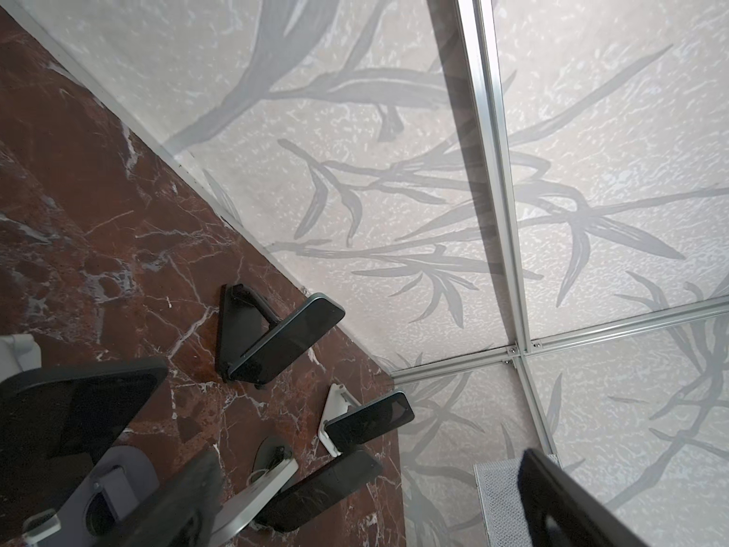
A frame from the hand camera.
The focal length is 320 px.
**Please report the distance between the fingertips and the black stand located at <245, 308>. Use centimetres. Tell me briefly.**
Around 39.9 cm to the black stand located at <245, 308>.

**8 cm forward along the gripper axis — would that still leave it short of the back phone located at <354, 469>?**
yes

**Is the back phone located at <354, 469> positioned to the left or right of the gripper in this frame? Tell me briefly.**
left

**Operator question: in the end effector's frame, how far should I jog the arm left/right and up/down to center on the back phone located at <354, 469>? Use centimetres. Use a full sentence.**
It's 1.6 cm left and 26.7 cm down in the gripper's frame.

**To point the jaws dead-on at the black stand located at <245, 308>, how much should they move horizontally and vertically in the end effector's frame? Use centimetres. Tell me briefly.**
It's 17.0 cm left and 14.3 cm down.

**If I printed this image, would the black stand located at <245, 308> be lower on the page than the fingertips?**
No.

